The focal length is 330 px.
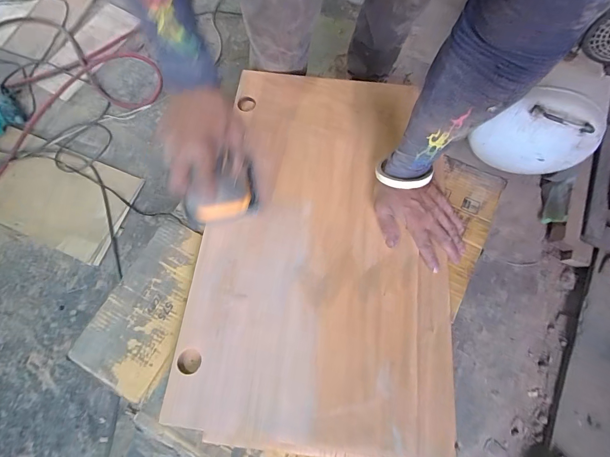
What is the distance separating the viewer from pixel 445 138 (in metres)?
0.39

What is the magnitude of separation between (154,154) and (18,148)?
0.44m

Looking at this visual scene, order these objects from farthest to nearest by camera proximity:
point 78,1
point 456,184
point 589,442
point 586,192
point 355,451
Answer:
point 78,1 > point 586,192 > point 589,442 > point 456,184 > point 355,451

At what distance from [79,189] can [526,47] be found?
44.78 inches

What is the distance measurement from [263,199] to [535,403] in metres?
0.89

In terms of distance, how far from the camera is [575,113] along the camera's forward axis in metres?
0.71

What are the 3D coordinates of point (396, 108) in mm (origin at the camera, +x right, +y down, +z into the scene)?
(172, -226, 614)

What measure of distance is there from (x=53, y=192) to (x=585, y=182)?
5.305 feet

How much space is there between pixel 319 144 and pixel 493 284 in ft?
2.19

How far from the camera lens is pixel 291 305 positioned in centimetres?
49.8

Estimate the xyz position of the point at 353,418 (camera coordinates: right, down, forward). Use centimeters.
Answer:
(6.5, 25.6, 44.4)

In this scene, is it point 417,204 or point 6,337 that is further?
point 6,337

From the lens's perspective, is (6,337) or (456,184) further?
(6,337)

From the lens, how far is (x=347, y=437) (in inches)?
17.24

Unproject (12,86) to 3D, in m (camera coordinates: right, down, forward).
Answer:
(-1.037, -0.505, 1.135)

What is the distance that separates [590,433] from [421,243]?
0.75 m

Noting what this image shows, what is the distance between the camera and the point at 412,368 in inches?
18.35

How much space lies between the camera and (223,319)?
0.49m

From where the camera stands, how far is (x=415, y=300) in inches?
19.58

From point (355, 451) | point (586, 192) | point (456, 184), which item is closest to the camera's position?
point (355, 451)

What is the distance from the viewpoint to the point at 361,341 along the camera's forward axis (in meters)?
0.48

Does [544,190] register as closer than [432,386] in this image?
No

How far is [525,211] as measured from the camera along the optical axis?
1025mm
